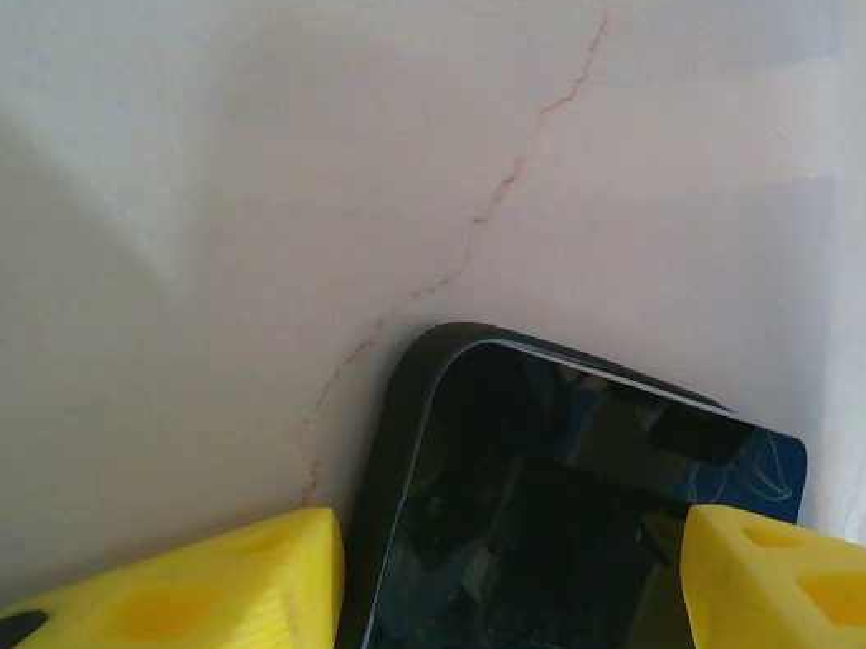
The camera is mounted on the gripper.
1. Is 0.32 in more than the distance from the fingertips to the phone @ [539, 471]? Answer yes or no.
no
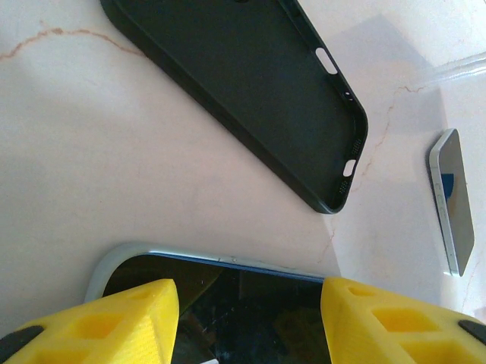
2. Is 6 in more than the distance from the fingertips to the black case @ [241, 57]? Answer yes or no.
yes
